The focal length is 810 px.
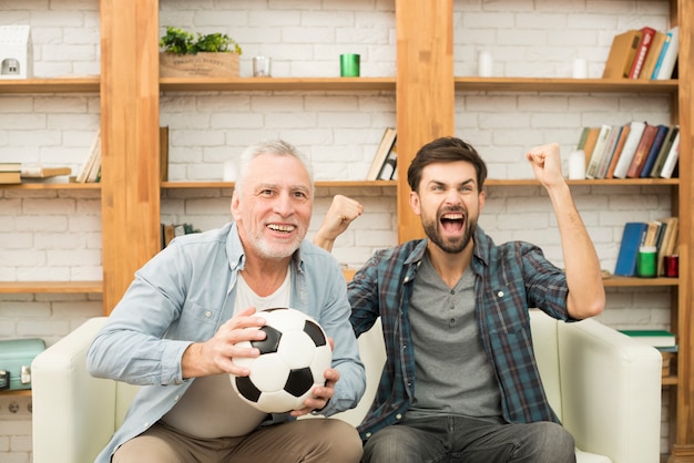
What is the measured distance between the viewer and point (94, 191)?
392 cm

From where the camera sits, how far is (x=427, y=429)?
7.80 feet

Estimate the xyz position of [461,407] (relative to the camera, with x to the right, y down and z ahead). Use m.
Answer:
(0.34, 0.53, 2.41)

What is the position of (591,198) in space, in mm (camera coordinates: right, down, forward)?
(1242, -166, 4094)

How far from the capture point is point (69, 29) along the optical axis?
3.86 m

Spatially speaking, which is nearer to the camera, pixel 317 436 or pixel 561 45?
pixel 317 436

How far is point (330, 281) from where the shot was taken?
2.26m

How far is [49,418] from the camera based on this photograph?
212 centimetres

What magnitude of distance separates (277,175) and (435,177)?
0.65m

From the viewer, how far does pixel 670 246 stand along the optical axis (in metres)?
3.83

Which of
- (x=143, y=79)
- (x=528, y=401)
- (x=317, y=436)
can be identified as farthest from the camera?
(x=143, y=79)

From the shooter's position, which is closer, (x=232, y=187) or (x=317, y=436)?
(x=317, y=436)

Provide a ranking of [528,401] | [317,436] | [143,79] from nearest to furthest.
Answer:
1. [317,436]
2. [528,401]
3. [143,79]

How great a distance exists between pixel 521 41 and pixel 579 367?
2020 millimetres

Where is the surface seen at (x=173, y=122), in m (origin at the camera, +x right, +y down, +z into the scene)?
(-0.84, -0.53, 3.91)

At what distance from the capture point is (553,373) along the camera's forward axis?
8.87ft

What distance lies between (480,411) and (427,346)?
0.25m

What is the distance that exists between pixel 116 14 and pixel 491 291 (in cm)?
209

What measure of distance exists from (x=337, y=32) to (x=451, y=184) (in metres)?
1.64

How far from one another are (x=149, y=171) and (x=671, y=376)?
2.61 metres

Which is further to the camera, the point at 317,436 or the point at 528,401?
the point at 528,401

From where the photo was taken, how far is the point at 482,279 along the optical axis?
2.53 m

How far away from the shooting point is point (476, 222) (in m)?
2.58
